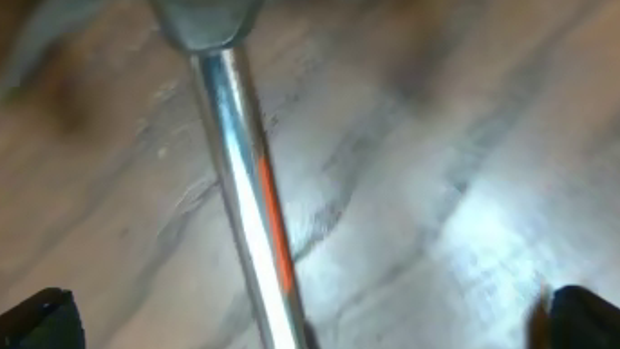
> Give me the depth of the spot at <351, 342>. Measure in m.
Somewhere near 0.14 meters.
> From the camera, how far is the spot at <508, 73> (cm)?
I'd estimate 11 centimeters.
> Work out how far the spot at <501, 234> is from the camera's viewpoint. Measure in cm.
Maybe 13 centimeters.
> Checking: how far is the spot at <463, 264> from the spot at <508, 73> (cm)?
5 centimeters
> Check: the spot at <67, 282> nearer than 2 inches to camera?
nope
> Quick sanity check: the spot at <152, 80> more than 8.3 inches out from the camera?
nope
